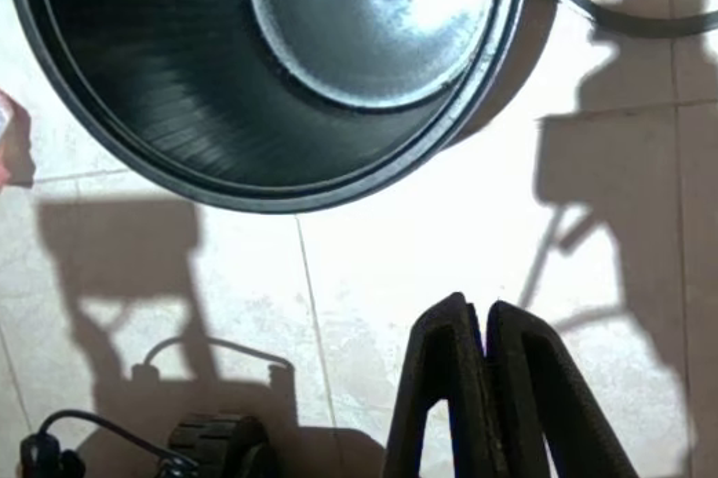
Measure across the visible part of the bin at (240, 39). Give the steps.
True size: about 24.3 cm
Opposite edges: (29, 39), (513, 39)
Apparent size = 513 - 29 = 484 px
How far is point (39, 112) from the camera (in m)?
0.754
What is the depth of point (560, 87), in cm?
67.3
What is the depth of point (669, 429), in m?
0.757
